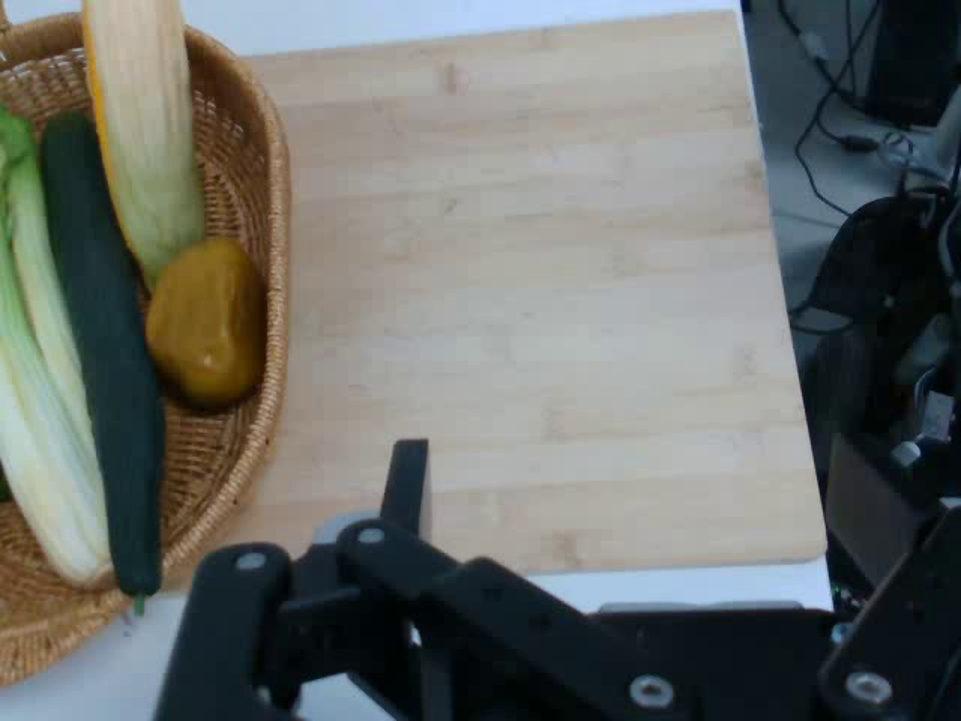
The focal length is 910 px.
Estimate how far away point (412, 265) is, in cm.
54.7
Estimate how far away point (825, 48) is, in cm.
155.6
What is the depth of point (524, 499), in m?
0.487
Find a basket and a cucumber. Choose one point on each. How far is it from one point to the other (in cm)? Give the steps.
Basket: at (215, 451), depth: about 50.9 cm
Cucumber: at (92, 259), depth: about 51.0 cm
Difference in the image plane: about 12.7 cm
Depth difference = 51.0 - 50.9 = 0.1 cm
Straight-line distance = sqrt(difference in the image plane^2 + depth difference^2) = sqrt(12.7^2 + 0.1^2) = 12.7 cm
